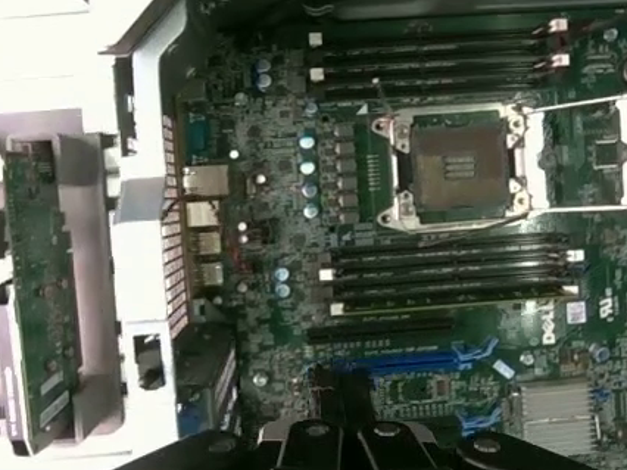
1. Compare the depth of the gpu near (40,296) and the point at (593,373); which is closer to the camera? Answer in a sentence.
I'd say the gpu near (40,296).
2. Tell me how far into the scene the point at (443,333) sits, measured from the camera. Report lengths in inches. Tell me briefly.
Around 14.1 in.
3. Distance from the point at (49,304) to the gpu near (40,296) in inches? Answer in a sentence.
It comes to 0.4 in.
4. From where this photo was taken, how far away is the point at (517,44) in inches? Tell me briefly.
Approximately 13.7 in.
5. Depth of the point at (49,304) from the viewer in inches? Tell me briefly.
Looks like 12.5 in.
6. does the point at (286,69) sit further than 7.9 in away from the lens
yes
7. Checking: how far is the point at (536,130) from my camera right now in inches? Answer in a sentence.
That's 13.5 in.
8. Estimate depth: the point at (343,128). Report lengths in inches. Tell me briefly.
About 13.5 in from the camera.
